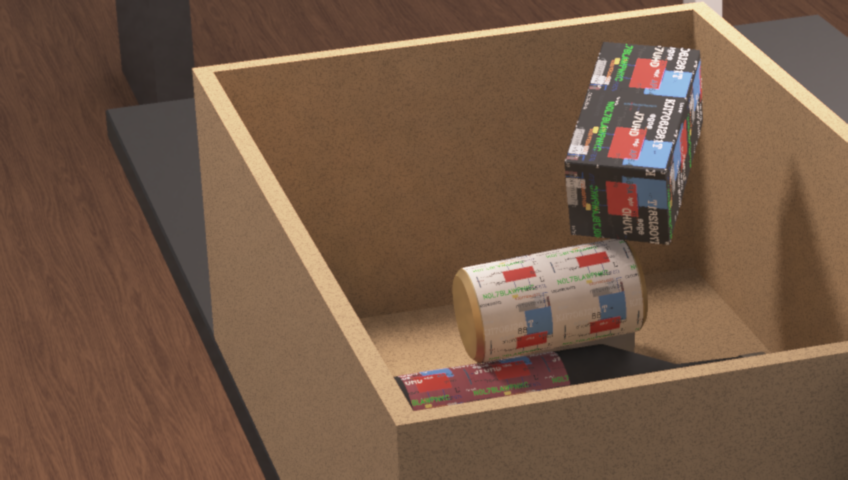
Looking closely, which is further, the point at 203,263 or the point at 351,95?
the point at 203,263

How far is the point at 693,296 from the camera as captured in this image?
2095 mm

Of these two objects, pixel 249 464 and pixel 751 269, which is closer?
pixel 751 269

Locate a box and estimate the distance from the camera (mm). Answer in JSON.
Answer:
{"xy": [634, 143], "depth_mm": 1813}

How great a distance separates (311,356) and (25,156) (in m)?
3.392

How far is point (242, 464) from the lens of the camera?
3851 millimetres

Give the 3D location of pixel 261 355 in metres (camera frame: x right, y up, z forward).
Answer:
(-0.112, -0.080, 1.862)

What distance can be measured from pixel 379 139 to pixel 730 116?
264mm

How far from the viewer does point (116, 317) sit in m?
4.325

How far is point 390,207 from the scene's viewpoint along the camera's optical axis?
2.054 meters

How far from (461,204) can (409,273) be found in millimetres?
67

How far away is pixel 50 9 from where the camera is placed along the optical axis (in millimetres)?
5770

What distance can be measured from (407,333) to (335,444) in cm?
42.6

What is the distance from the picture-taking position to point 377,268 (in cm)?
207.1

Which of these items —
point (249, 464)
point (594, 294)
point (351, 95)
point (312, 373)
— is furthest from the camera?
point (249, 464)

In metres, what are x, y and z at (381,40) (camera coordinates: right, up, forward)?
(-0.087, 0.408, 5.496)

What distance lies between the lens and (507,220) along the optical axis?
208.5cm

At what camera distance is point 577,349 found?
6.062 feet
